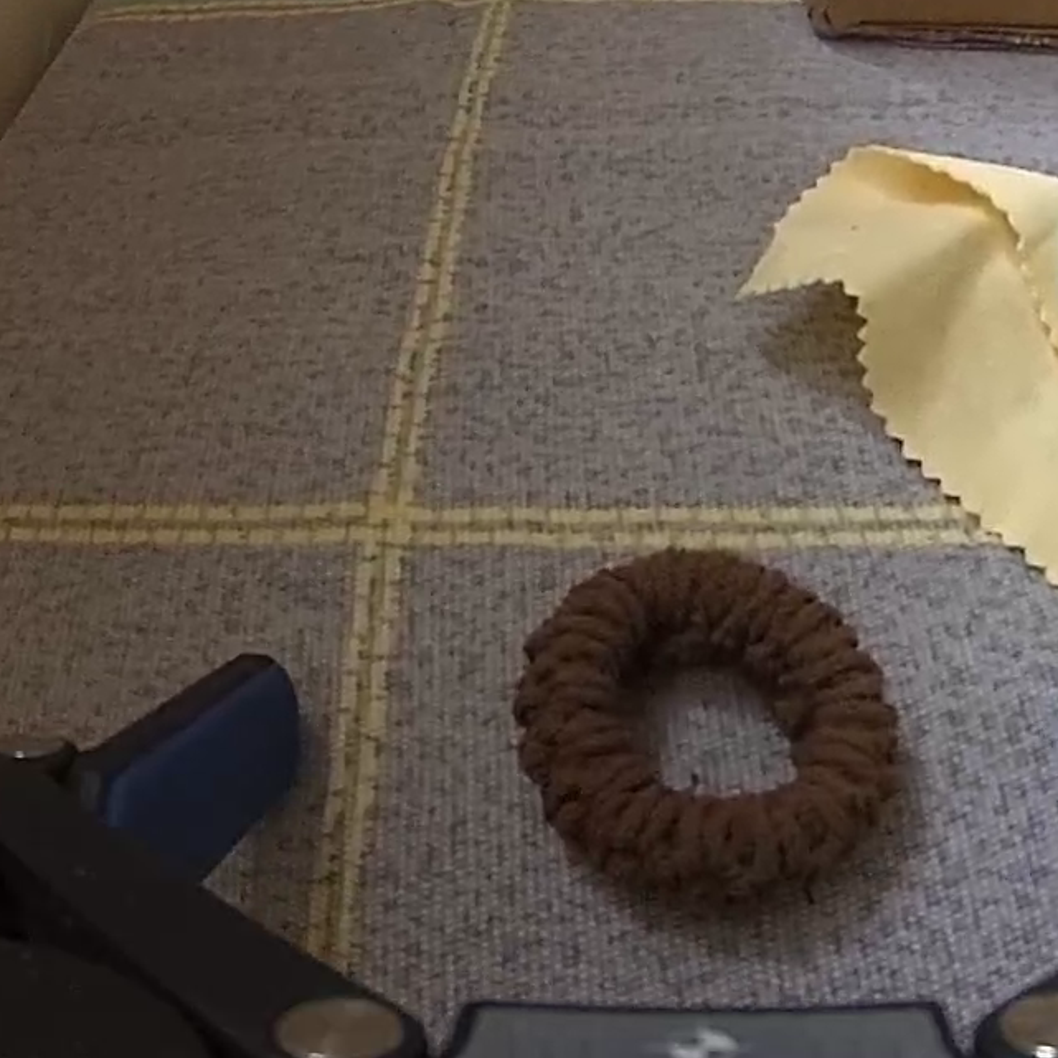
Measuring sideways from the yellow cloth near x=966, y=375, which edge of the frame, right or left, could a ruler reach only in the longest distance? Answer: left
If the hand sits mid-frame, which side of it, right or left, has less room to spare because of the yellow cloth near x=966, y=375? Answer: right
